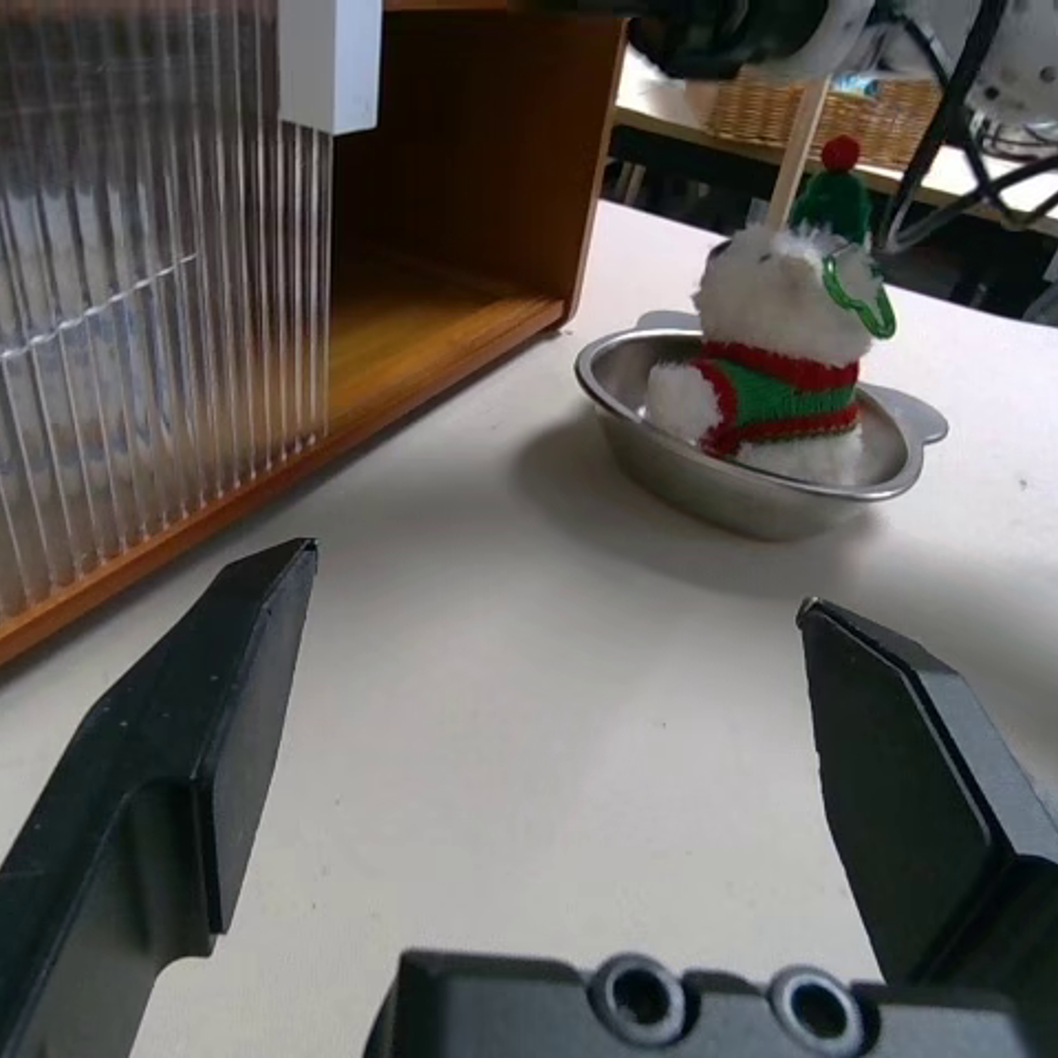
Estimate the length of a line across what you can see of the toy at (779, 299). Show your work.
Actual size ≈ 7.7 cm
Opposite edges: (702, 282), (893, 324)
Apparent size = sqrt((893 - 702)^2 + (324 - 282)^2) = 196 px
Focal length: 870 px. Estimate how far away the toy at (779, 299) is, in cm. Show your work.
Depth = focal length * actual size / apparent size = 870 * 7.7 / 196 = 34.2 cm
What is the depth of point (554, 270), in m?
0.48
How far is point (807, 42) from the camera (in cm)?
27.7
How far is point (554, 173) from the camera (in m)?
0.45
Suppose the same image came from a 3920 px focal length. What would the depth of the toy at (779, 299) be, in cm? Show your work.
Depth = focal length * actual size / apparent size = 3920 * 7.7 / 196 = 154.0 cm
